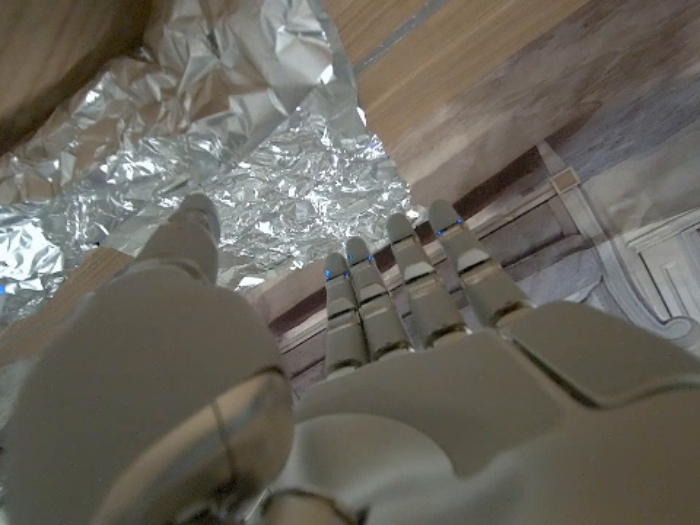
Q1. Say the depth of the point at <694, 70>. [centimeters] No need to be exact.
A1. 40

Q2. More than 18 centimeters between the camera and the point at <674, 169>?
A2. yes

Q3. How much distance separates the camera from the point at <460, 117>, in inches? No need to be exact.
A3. 20

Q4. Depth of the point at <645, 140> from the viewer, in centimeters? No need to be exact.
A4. 42

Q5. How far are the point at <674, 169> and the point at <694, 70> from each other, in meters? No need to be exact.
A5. 0.10

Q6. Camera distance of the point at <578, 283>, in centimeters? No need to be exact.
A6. 46

